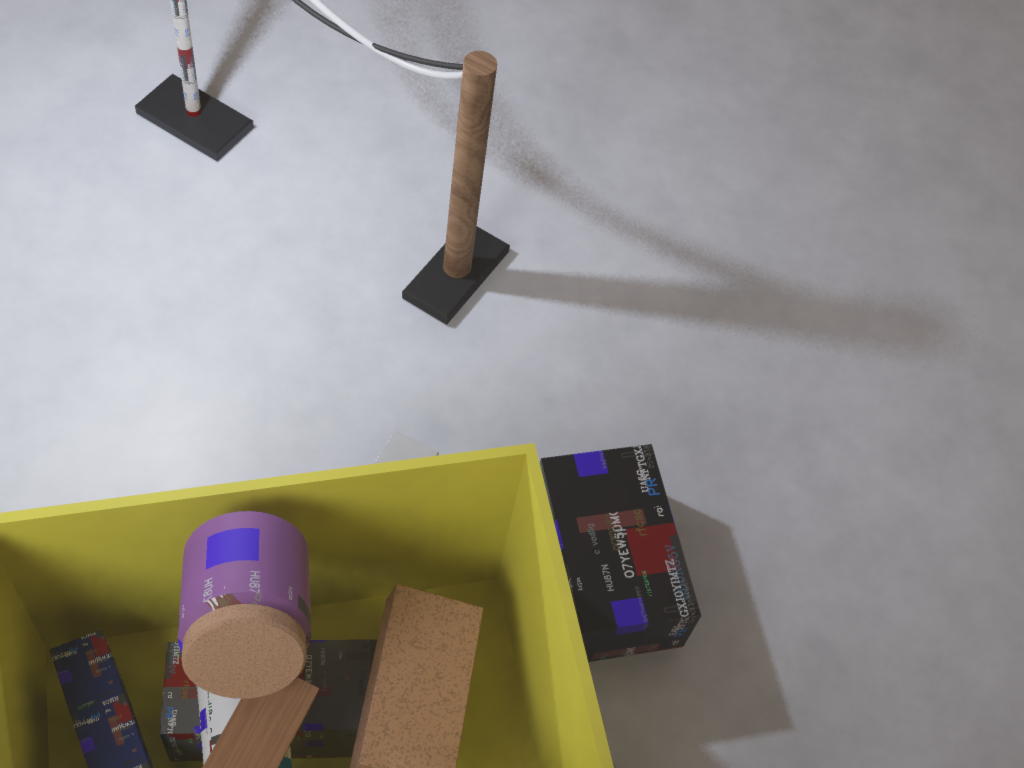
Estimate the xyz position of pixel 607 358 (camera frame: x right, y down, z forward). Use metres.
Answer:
(0.090, -0.024, 1.259)

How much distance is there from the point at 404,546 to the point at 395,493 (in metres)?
0.092

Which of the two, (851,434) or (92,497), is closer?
(92,497)

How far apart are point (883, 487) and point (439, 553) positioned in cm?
42.7

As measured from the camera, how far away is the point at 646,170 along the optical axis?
4.555 ft

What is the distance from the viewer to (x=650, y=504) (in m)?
1.102

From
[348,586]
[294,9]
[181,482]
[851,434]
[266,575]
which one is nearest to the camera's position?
[266,575]

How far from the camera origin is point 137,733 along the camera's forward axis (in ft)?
3.079

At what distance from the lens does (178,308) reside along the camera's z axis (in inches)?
48.76

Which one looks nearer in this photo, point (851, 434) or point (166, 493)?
point (166, 493)

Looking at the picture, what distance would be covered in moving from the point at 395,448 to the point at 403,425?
2.97 inches

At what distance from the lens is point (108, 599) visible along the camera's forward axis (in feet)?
3.298

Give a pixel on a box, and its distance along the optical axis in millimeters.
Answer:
[620, 551], 1076 millimeters

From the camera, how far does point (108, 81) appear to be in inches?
54.19

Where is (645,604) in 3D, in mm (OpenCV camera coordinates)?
(105, 174, 1054)

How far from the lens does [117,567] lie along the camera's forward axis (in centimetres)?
96.3

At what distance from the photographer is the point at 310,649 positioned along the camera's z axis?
1.003m

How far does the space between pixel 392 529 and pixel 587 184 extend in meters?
0.511
